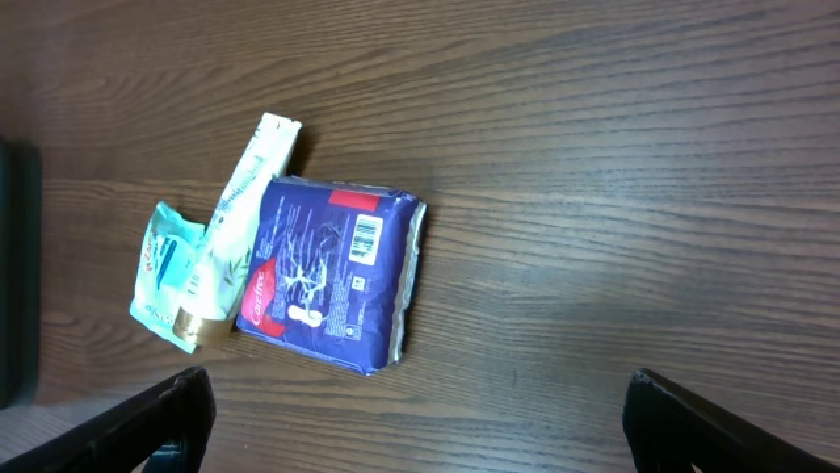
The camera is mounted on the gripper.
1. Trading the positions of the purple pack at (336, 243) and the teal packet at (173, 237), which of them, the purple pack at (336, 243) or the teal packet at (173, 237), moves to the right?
the teal packet
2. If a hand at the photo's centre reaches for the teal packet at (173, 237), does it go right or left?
left
